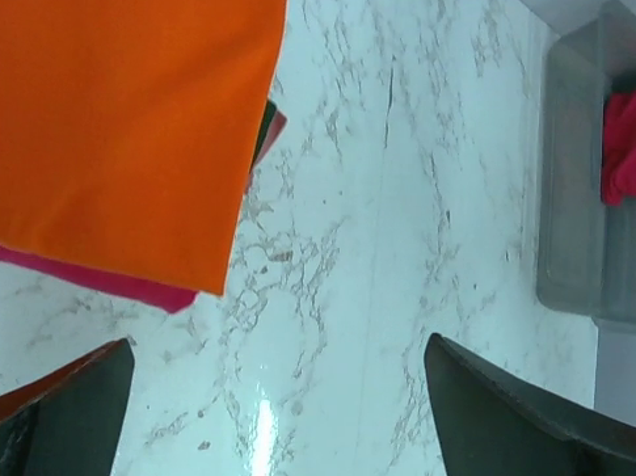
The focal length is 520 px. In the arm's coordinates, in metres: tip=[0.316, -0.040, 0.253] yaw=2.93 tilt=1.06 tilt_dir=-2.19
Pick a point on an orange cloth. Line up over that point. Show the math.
Orange cloth: pixel (59, 112)
Spot straight below the gripper: (75, 324)
Gap right in the image ≈ -0.036 m
Gap up in the image ≈ 0.101 m
Image right, in the arm's axes = (cos(yaw), sin(yaw)) = (cos(2.93), sin(2.93)) = (-0.978, 0.210)
Image up, in the arm's axes = (-sin(yaw), cos(yaw)) = (-0.210, -0.978)
Move = gap right × image right + gap up × image up = -0.036 × (-0.978, 0.210) + 0.101 × (-0.210, -0.978) = (0.014, -0.106) m
Target = tip + move = (0.316, -0.040) + (0.014, -0.106) = (0.330, -0.146) m
Length of the move = √(0.014² + (-0.106)²) = 0.107 m
Lined up already (within 0.02 m)? 0.107 ≥ 0.02, so no
